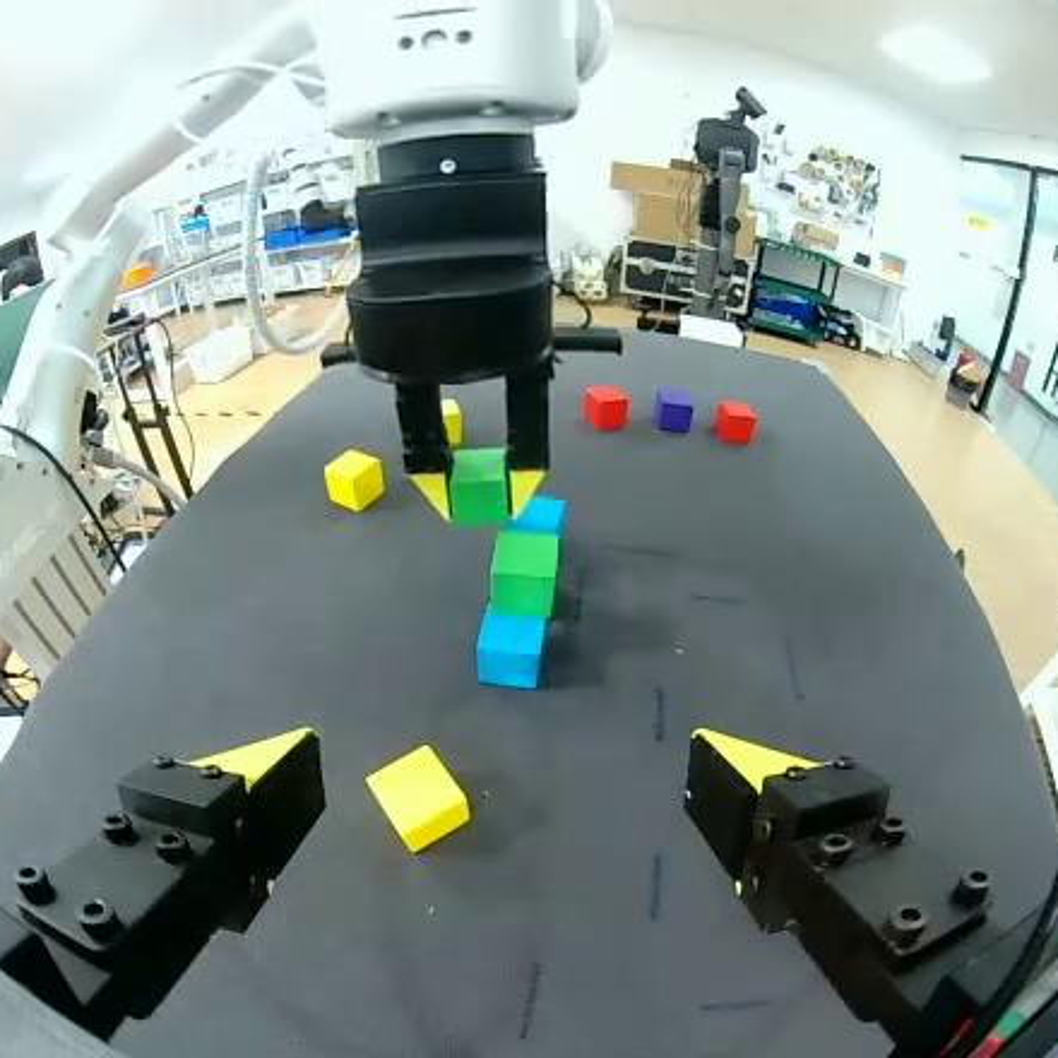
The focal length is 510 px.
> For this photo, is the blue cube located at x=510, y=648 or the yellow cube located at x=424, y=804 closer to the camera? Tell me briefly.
The yellow cube is closer to the camera.
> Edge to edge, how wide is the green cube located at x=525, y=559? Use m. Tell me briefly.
0.029 m, roughly.
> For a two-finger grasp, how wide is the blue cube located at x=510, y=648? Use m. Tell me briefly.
Around 0.030 m, I'd say.
